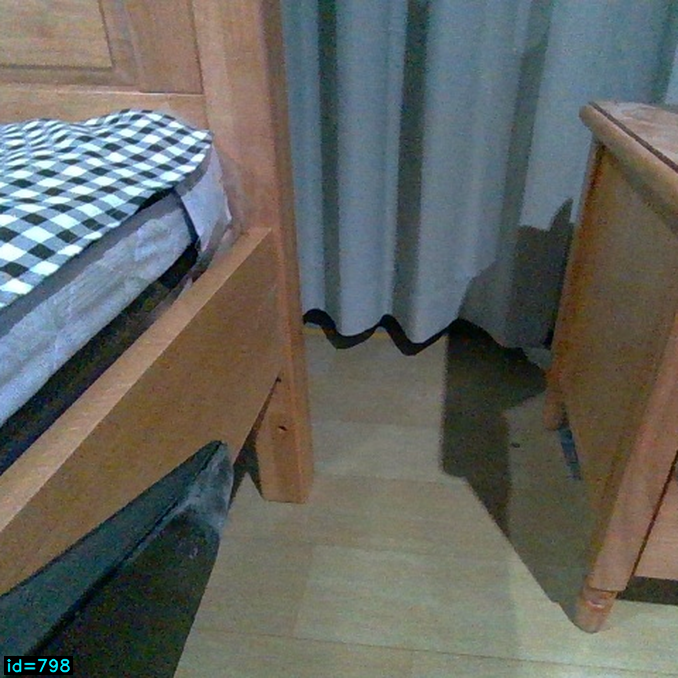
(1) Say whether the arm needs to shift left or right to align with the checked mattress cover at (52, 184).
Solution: Left.
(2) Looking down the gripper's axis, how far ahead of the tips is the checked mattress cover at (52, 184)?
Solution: 10.5 inches.
